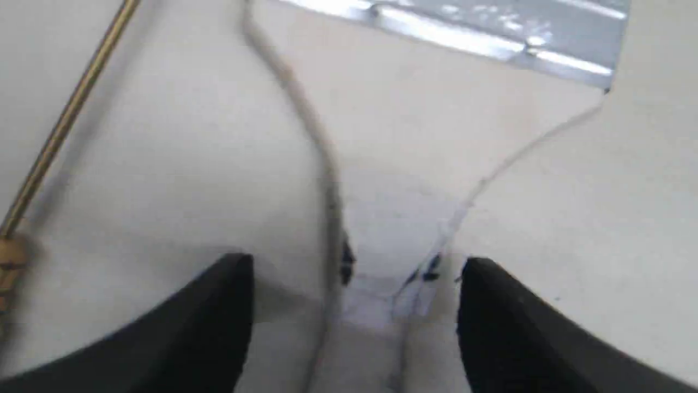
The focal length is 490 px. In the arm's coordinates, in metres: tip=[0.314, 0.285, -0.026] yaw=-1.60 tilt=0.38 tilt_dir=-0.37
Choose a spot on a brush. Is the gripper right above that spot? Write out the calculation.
Brush: at (392, 228)
Going straight down, the gripper lands at: (355, 287)
Offset right in the image: about 0.010 m
Offset up in the image: about 0.015 m
Image right, in the arm's axes = (cos(yaw), sin(yaw)) = (cos(-1.60), sin(-1.60)) = (-0.029, -1.000)
Image up, in the arm's axes = (-sin(yaw), cos(yaw)) = (1.000, -0.029)
Move = offset right * image right + offset up * image up = 0.010 * (-0.029, -1.000) + 0.015 * (1.000, -0.029) = (0.015, -0.010) m
New position = tip + move = (0.314, 0.285) + (0.015, -0.010) = (0.329, 0.275) m
Distance to move = sqrt(0.015^2 + (-0.010)^2) = 0.018 m
Lined up (within 0.02 m)? 0.018 < 0.02, so yes
